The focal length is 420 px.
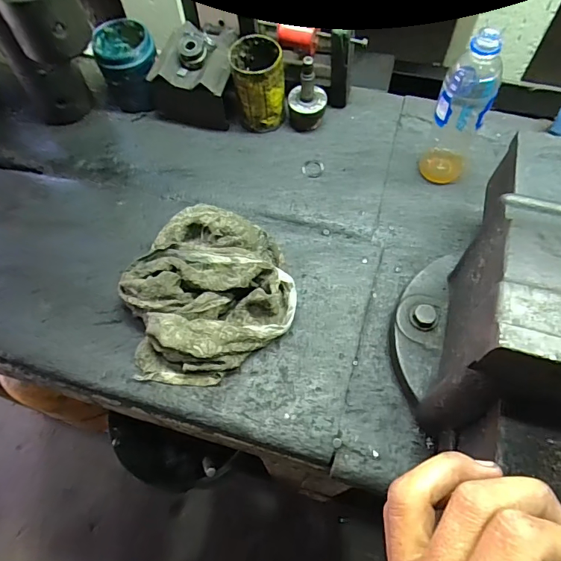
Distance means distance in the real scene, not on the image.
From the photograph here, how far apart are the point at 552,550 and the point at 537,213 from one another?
0.937 feet

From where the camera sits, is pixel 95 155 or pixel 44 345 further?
pixel 95 155

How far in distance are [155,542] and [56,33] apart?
4.000 feet

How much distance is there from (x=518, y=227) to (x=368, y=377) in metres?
0.257

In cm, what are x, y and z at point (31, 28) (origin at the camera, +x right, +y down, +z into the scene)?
(-29.3, -29.6, 49.7)

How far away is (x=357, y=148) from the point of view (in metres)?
0.652

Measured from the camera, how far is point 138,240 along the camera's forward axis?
60.5 centimetres

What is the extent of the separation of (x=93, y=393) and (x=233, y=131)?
17.31 inches

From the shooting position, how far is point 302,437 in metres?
0.468

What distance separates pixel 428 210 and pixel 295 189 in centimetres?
19.2

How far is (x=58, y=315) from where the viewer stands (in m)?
0.562

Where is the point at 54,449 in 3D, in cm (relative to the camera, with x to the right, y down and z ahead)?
(-69.7, 52.0, 130.1)

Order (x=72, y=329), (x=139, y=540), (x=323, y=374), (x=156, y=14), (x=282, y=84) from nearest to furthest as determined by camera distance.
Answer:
(x=323, y=374)
(x=72, y=329)
(x=282, y=84)
(x=156, y=14)
(x=139, y=540)

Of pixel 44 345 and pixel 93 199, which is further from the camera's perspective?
pixel 93 199

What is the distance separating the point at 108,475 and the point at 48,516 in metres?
0.197

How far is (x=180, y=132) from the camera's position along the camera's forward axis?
679mm

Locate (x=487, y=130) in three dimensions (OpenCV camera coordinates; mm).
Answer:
(331, -239, 676)

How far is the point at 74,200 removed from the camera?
63.7cm

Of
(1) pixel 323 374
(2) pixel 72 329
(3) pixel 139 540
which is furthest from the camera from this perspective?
(3) pixel 139 540

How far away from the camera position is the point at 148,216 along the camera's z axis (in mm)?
616

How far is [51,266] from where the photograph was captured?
593 mm

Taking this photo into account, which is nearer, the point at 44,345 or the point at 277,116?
the point at 44,345

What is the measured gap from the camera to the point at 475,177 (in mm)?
618
